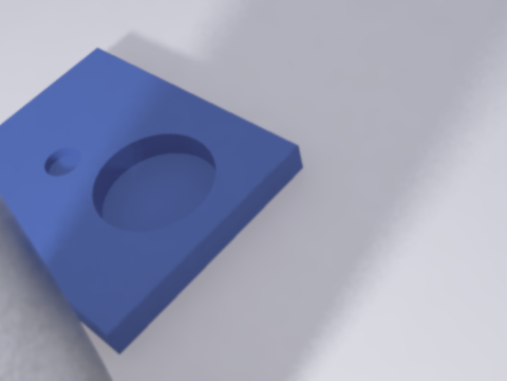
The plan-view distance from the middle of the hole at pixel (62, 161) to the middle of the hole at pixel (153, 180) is 1.5 inches.
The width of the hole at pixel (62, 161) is 0.5 inches.
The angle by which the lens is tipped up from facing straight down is 42 deg.
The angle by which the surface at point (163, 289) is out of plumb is 1 deg.
